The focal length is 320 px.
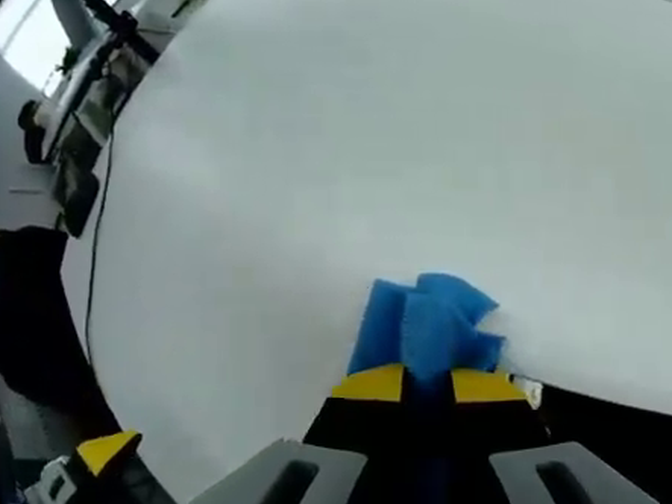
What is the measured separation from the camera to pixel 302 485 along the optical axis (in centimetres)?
6.2

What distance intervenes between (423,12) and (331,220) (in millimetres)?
180

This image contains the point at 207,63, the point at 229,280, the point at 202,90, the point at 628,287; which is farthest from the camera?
the point at 207,63

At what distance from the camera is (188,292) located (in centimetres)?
21.5

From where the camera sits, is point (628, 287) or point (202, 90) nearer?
point (628, 287)

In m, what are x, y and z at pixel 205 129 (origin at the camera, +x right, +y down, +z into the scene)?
(-0.124, -0.105, 0.260)

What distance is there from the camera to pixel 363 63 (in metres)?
0.198

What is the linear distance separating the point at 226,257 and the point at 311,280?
69 millimetres

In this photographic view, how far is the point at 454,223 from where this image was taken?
144mm

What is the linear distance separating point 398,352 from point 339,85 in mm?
176

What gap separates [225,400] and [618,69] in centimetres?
32.6

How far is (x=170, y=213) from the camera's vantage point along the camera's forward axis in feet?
0.820

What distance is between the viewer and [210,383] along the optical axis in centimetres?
18.8

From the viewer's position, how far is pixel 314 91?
0.210 meters

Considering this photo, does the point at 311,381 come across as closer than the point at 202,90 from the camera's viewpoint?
Yes

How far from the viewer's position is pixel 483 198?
14.0cm

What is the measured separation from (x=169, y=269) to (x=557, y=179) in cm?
26.9

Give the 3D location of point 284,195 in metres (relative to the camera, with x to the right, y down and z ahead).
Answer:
(-0.033, -0.034, 0.195)

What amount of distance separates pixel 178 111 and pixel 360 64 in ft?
0.731

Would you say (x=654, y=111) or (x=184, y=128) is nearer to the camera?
(x=654, y=111)

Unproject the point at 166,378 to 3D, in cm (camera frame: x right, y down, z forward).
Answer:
(-13.7, 9.8, 21.0)

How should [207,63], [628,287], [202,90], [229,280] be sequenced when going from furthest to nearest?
[207,63] → [202,90] → [229,280] → [628,287]

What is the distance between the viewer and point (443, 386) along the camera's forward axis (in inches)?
3.97
